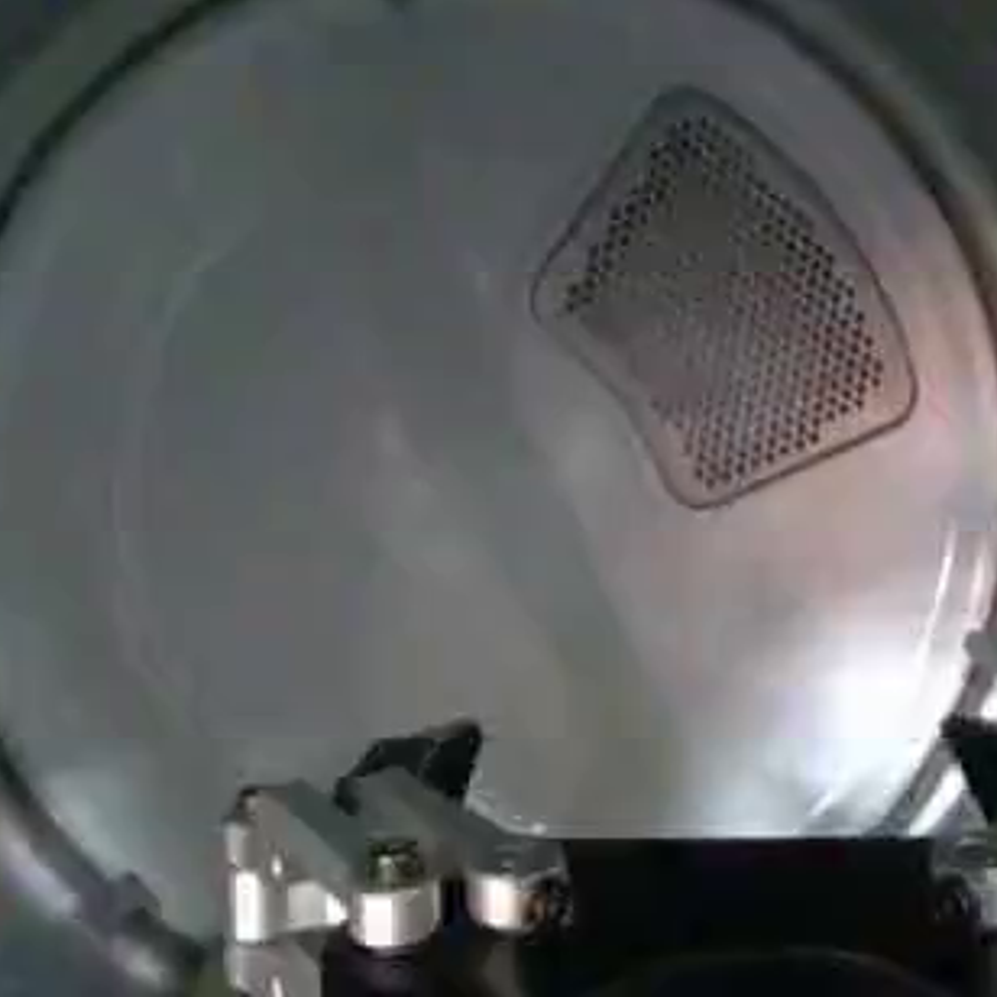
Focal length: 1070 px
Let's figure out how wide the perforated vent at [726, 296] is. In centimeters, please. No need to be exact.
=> Approx. 21 cm
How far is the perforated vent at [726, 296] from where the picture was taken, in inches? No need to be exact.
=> Approx. 24 in
